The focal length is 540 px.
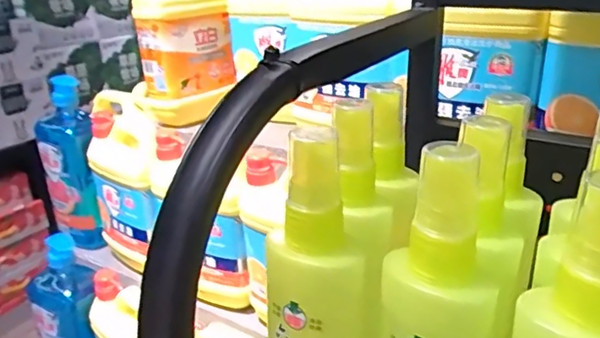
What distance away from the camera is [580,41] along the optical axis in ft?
1.513

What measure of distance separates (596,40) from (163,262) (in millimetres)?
413

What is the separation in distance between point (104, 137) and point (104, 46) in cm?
162.6

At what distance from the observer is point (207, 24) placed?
0.764 metres

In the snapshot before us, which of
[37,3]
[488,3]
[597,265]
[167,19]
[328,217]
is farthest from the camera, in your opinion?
[37,3]

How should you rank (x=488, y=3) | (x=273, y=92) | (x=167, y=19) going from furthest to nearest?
(x=167, y=19), (x=488, y=3), (x=273, y=92)

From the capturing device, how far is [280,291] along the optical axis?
8.62 inches

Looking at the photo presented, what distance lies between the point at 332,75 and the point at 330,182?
3.59 inches

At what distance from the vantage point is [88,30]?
7.068ft

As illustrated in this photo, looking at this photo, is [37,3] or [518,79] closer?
[518,79]

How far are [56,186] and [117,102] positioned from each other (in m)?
0.164

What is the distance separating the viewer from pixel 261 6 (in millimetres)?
791

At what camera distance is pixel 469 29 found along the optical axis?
501 millimetres

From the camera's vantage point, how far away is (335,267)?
20.9cm

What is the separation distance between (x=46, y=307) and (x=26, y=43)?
1373 millimetres

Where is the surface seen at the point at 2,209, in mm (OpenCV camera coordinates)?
(-1055, 145, 1920)

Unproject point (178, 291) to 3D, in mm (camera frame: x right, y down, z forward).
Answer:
(-48, 48, 213)

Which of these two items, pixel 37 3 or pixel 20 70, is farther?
pixel 37 3

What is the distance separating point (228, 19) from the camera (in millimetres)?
774

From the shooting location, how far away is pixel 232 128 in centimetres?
22.3

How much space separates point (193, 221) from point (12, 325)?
1.000 metres

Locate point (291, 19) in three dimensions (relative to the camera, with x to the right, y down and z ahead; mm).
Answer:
(-11, -179, 649)

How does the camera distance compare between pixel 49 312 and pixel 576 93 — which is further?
pixel 49 312
